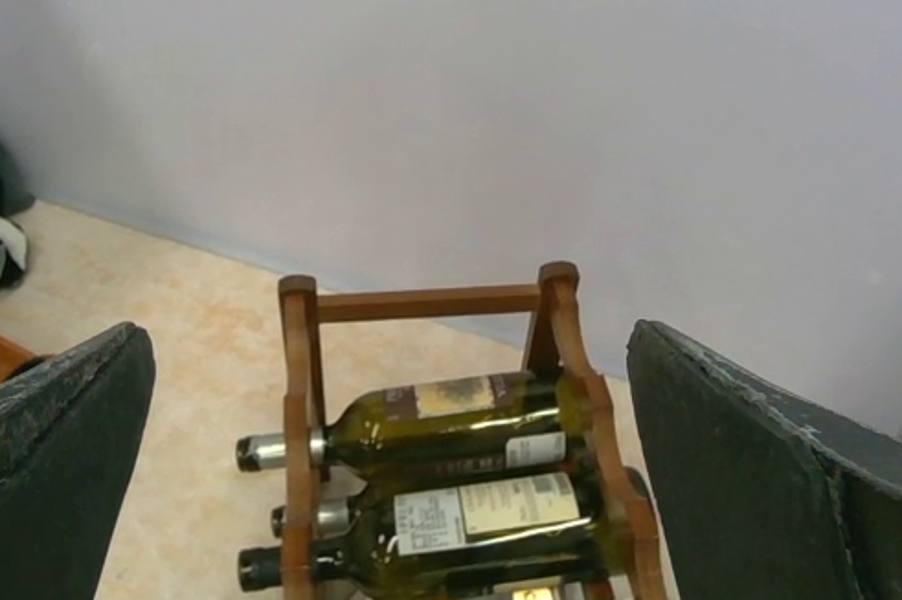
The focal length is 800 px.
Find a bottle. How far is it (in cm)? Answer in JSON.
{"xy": [436, 542], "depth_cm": 53.4}
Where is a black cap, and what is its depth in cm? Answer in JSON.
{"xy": [258, 558], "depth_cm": 56.1}
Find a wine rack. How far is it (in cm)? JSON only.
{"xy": [544, 298], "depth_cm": 62.5}
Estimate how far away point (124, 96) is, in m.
0.926
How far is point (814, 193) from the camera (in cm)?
69.4
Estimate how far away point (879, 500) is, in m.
0.073
